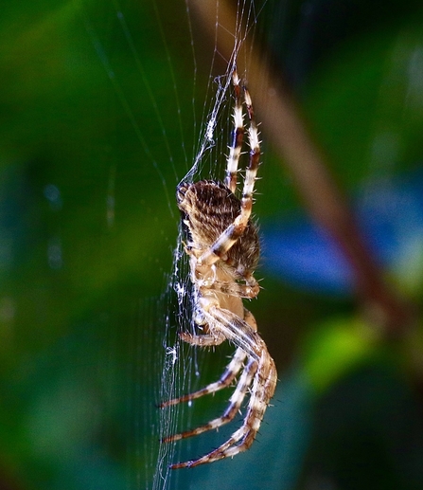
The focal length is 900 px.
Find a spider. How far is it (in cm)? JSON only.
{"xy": [228, 288], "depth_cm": 8.2}
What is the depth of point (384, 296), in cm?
9.4
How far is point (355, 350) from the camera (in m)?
0.099
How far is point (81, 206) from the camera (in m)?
0.105
